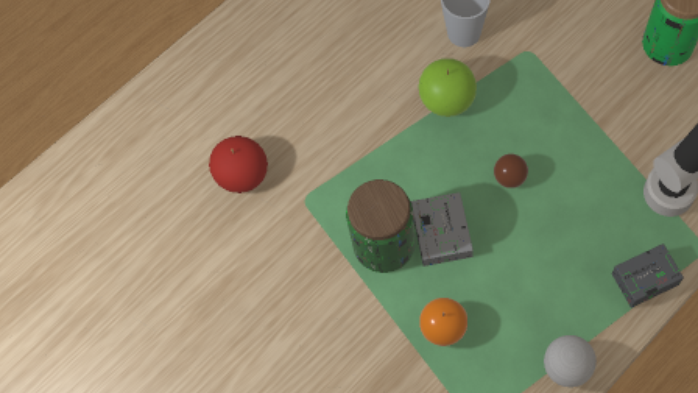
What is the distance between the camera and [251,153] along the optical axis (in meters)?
1.42

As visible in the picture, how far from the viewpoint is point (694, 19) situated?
4.536ft

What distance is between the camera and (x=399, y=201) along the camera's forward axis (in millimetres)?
1298

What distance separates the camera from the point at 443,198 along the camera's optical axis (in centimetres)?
140.8

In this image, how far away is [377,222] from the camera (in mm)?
1290

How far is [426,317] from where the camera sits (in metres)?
1.32

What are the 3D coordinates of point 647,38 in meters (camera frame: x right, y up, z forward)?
(0.429, 0.229, 1.473)

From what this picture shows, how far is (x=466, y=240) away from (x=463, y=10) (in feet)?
1.19

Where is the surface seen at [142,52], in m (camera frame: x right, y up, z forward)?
(-0.471, 0.331, 2.507)

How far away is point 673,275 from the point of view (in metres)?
1.33

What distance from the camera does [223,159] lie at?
141.2 centimetres

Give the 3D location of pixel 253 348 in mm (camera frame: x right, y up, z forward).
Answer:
(-124, -198, 1377)

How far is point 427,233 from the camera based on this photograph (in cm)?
139.0
